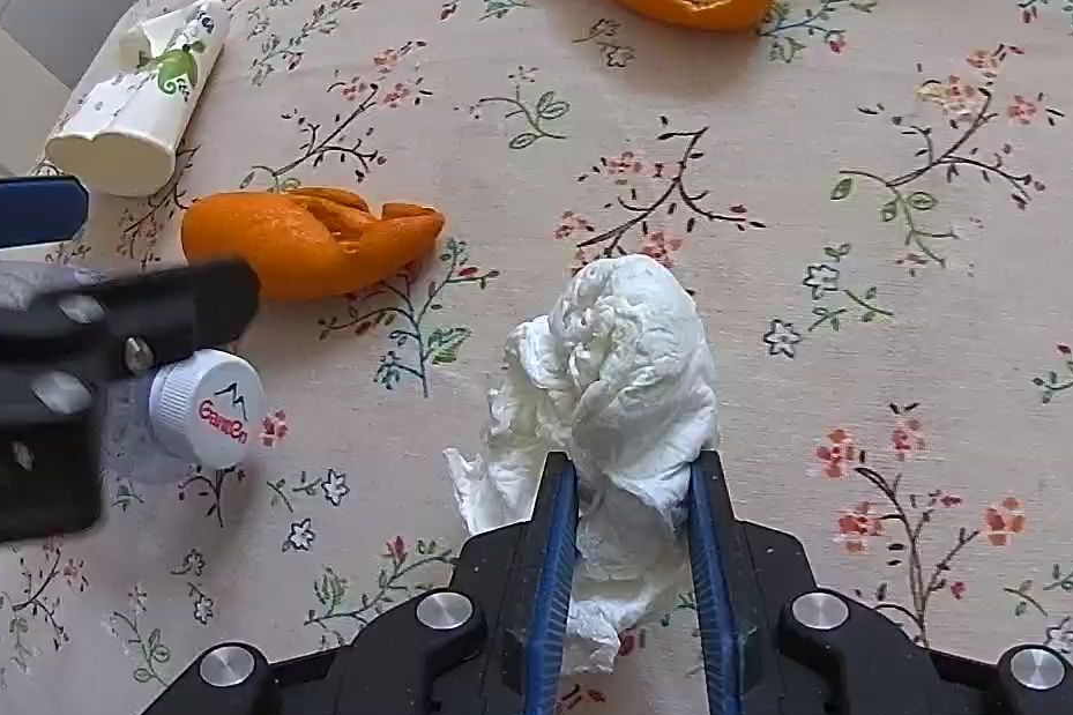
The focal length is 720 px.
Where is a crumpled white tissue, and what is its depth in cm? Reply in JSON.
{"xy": [620, 367], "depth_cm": 11.2}
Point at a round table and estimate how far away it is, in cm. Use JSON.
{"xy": [1040, 239], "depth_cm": 17.1}
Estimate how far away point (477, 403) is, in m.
0.18
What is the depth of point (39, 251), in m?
0.25
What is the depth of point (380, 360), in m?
0.20
